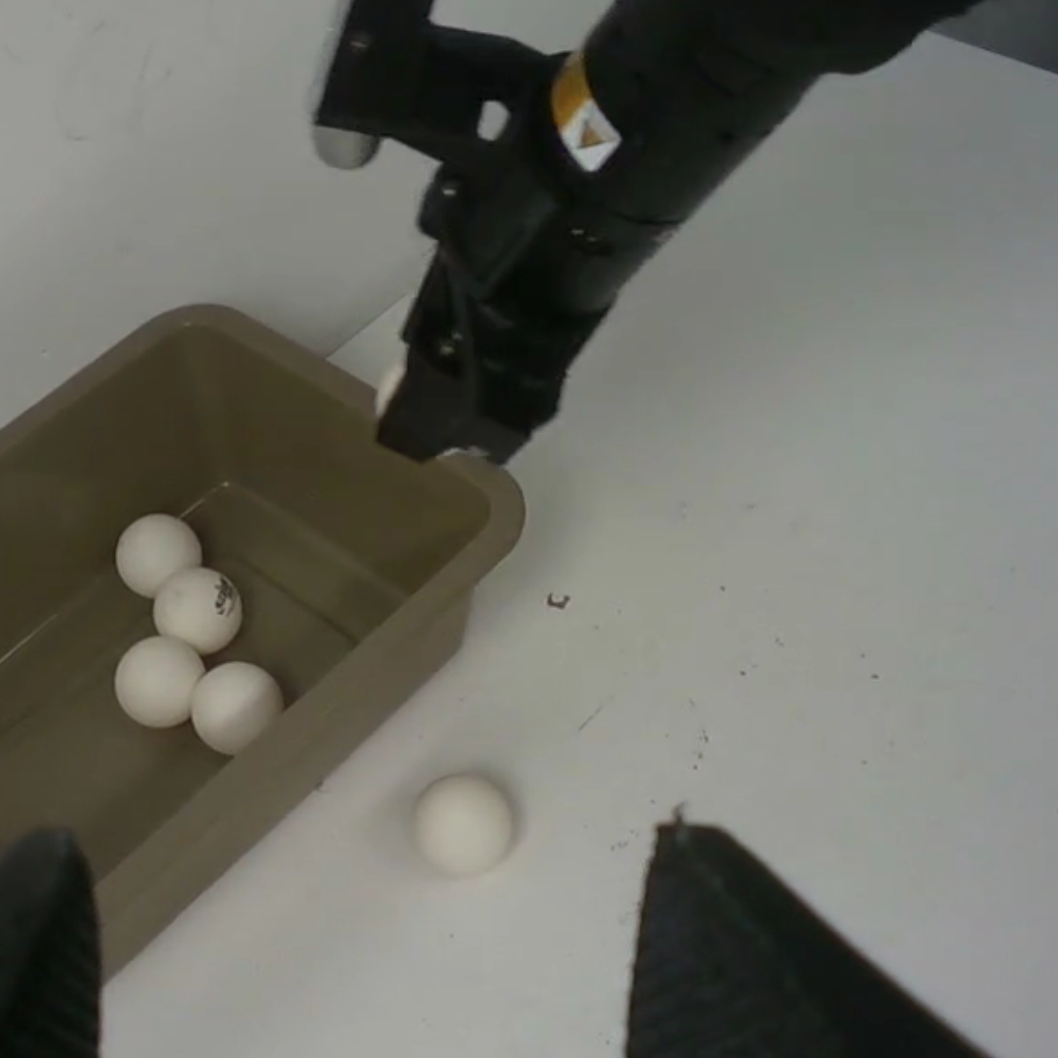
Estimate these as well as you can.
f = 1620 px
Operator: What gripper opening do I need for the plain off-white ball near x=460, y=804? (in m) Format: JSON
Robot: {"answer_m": 0.039}
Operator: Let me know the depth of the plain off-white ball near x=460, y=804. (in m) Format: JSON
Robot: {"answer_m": 0.628}
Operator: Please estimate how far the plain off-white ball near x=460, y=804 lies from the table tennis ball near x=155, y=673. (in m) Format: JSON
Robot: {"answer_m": 0.148}
